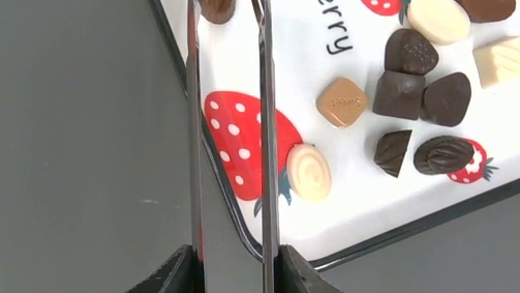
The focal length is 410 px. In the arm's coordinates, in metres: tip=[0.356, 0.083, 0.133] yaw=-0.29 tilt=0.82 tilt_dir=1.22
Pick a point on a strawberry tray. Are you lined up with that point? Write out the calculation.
Strawberry tray: at (333, 29)
Where the gripper would land if lowered vertically: (225, 218)
Offset right in the image ≈ 0.066 m
Offset up in the image ≈ 0.120 m
Image right, in the arm's axes = (cos(yaw), sin(yaw)) = (cos(-0.29), sin(-0.29)) = (0.958, -0.286)
Image up, in the arm's axes = (-sin(yaw), cos(yaw)) = (0.286, 0.958)
Move = offset right × image right + offset up × image up = 0.066 × (0.958, -0.286) + 0.120 × (0.286, 0.958) = (0.098, 0.096) m
Goal = tip + move = (0.356, 0.083) + (0.098, 0.096) = (0.454, 0.179) m
Distance to move = √(0.098² + 0.096²) = 0.137 m
Lined up (within 0.02 m)? 0.137 ≥ 0.02, so no
